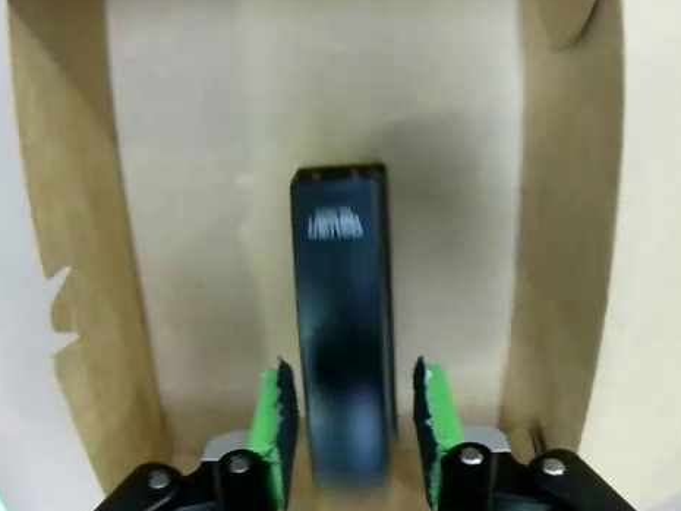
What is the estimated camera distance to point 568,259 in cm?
18.5

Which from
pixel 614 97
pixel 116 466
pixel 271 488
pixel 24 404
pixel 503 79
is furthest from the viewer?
pixel 24 404

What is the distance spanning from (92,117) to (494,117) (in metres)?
0.169

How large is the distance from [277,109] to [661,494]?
25.0 cm

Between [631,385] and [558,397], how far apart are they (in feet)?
0.110

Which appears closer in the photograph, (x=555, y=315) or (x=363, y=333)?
(x=363, y=333)

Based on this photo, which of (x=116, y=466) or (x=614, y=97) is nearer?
(x=614, y=97)

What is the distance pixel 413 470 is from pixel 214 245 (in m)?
0.142

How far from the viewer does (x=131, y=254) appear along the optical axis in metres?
0.232

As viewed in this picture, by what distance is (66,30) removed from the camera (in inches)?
6.33

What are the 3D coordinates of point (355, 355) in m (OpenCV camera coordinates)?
(0.004, 0.027, 0.140)

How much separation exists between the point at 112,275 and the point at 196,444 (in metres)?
0.112

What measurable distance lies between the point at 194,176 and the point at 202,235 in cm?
2.7

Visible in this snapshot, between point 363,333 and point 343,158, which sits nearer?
point 363,333

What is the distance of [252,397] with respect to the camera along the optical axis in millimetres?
260

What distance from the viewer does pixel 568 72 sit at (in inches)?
6.73

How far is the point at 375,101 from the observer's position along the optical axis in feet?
0.715

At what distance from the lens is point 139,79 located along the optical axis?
0.700 feet

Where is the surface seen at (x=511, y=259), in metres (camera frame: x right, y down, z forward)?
(0.081, 0.002, 0.241)

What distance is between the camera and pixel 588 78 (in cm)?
15.6

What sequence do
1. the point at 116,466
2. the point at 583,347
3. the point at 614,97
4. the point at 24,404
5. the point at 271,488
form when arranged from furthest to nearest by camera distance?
the point at 24,404
the point at 116,466
the point at 583,347
the point at 614,97
the point at 271,488

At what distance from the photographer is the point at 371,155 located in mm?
225

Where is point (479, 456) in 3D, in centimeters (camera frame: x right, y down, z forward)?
(2.8, 4.1, 10.0)
